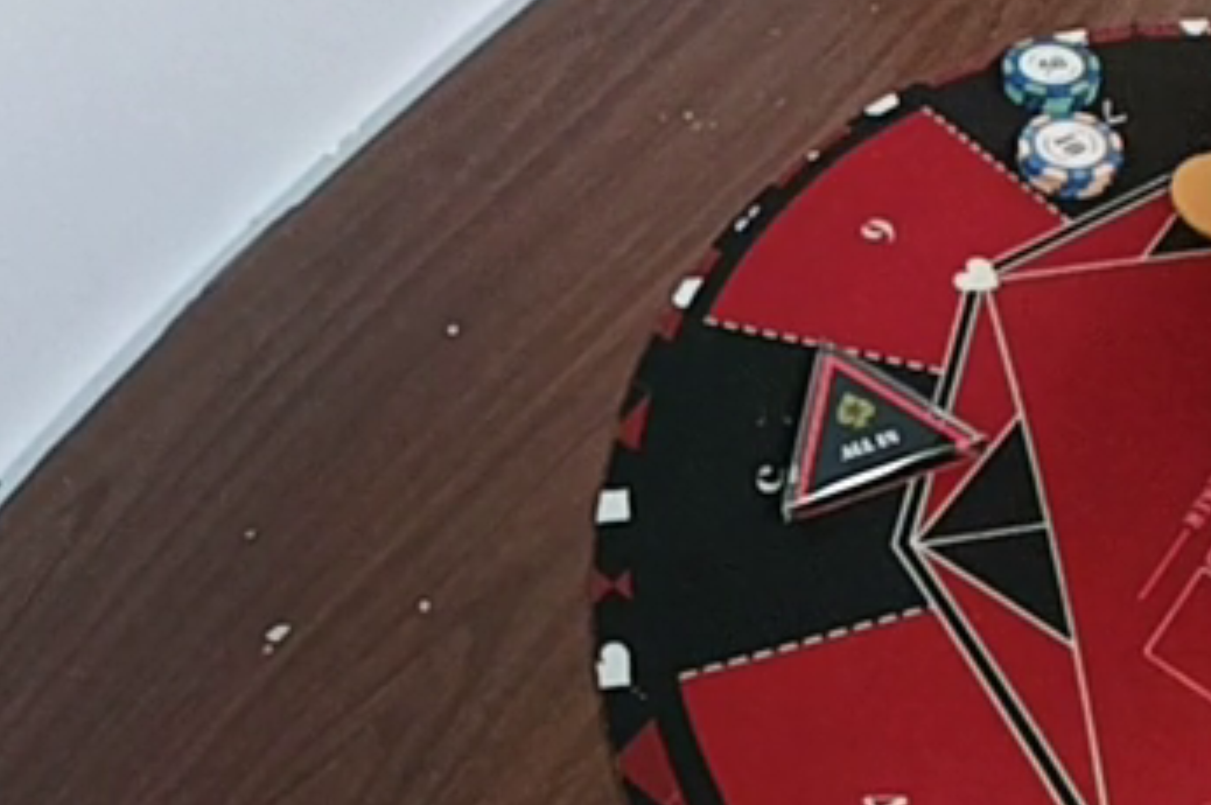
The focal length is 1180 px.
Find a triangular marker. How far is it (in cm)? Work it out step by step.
Location: (869, 435)
Edge pixels: (798, 430), (941, 463)
Apparent size = √((941 − 798)² + (463 − 430)²) = 147 px
Actual size ≈ 4.8 cm
Depth = focal length × actual size ÷ apparent size = 1180 × 4.8 ÷ 147 = 38.5 cm
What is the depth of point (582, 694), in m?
0.356
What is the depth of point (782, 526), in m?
0.362
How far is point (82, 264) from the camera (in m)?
0.498
